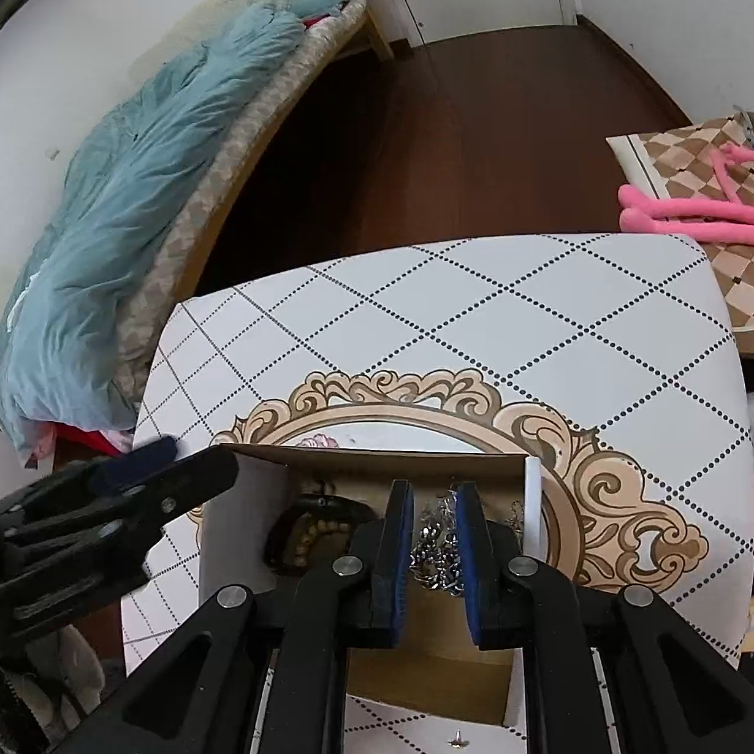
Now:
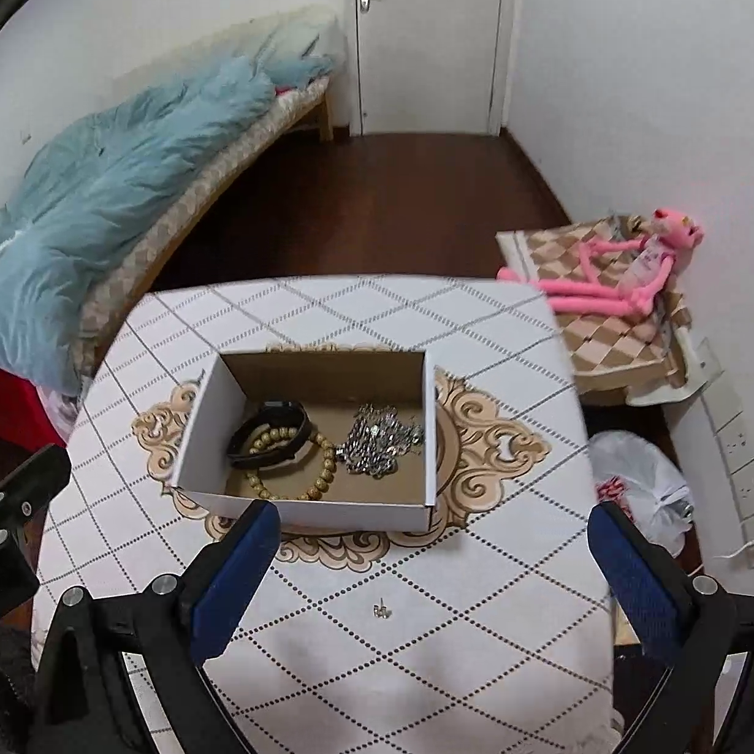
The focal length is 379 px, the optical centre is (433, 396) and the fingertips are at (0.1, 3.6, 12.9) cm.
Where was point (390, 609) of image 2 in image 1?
[467, 741]
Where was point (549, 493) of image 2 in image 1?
[693, 618]
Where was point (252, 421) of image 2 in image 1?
[292, 511]
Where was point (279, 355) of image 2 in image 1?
[310, 448]
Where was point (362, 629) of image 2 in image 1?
[436, 752]
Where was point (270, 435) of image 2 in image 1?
[318, 528]
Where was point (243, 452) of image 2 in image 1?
[289, 549]
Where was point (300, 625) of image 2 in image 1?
[367, 738]
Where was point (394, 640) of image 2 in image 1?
out of view
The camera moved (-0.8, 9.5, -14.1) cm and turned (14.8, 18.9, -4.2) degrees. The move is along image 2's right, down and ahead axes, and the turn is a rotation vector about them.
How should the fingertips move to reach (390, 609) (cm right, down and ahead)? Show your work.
Match in image 1: (467, 741)
Lens distortion: too large to triangulate
Depth by eye ≈ 23.8 cm
Right of the camera ≈ -3.1 cm
Down from the camera ≈ 15.2 cm
From the fingertips = (right, down, depth) - fingertips = (-3.1, 15.2, 23.8) - (0.1, 3.6, 12.9) = (-3.2, 11.6, 10.9) cm
Between the fingers? no
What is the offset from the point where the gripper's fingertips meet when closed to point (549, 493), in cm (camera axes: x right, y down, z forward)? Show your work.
Match in image 1: (693, 618)
Lens distortion: too large to triangulate
Depth by eye ≈ 29.2 cm
Right of the camera ≈ 9.5 cm
Down from the camera ≈ 7.9 cm
From the fingertips = (right, down, depth) - fingertips = (9.5, 7.9, 29.2) - (0.1, 3.6, 12.9) = (9.4, 4.3, 16.3) cm
Between the fingers? no
